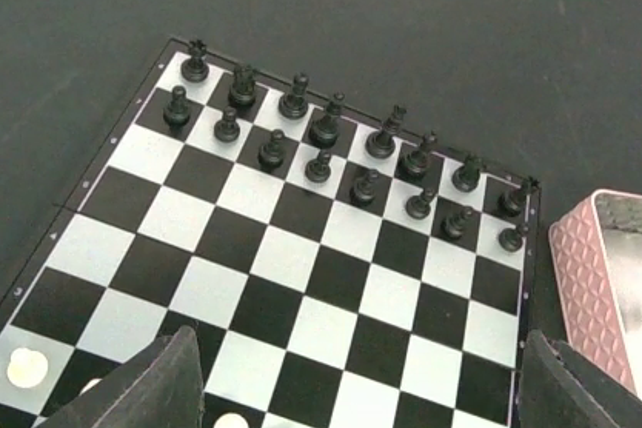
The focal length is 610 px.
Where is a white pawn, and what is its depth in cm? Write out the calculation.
Location: (26, 365)
Opposite edges: (21, 386), (33, 350)
Size in the image = √((33 − 21)² + (386 − 350)²) = 38 px
True size ≈ 1.6 cm
Depth = focal length × true size / size in the image = 610 × 1.6 / 38 = 25.7 cm
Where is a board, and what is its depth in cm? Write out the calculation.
Location: (359, 334)
Opposite edges: (25, 266), (526, 315)
Size in the image = √((526 − 25)² + (315 − 266)²) = 503 px
True size ≈ 27.4 cm
Depth = focal length × true size / size in the image = 610 × 27.4 / 503 = 33.2 cm
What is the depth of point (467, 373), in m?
0.329
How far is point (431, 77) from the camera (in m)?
0.469
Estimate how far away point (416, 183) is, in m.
0.389
